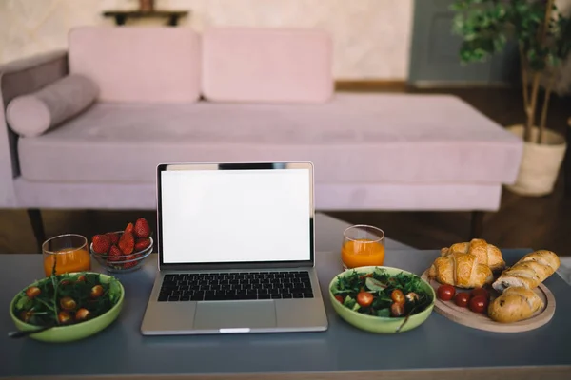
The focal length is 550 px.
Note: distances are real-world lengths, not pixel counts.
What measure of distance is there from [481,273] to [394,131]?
3.94 ft

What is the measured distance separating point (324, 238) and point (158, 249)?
62cm

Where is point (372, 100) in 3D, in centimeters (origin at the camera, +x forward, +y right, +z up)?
(282, 45, 46)

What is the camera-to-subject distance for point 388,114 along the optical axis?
2508mm

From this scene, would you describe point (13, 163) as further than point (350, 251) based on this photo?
Yes

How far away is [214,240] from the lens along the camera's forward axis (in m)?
1.18

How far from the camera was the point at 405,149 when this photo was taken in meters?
2.11

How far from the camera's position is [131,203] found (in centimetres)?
218

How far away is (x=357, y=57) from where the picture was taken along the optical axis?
17.6 feet

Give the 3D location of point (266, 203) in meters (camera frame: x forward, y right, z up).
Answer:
(1.18, -0.04, -0.03)

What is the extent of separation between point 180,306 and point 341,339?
310 mm

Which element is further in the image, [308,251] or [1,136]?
[1,136]

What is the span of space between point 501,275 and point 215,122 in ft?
4.93

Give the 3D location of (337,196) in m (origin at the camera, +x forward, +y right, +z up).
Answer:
(2.18, 0.20, -0.02)

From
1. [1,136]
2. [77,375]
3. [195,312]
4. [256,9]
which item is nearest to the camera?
[77,375]

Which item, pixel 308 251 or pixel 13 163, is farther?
pixel 13 163

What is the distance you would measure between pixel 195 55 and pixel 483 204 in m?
1.50

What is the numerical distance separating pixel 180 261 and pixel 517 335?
2.20 ft

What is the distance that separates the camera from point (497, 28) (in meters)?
2.69

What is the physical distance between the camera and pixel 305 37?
8.88 feet

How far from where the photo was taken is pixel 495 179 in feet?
7.08

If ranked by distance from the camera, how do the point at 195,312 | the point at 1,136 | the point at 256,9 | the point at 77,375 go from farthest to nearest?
the point at 256,9
the point at 1,136
the point at 195,312
the point at 77,375

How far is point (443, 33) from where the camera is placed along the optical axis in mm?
5273
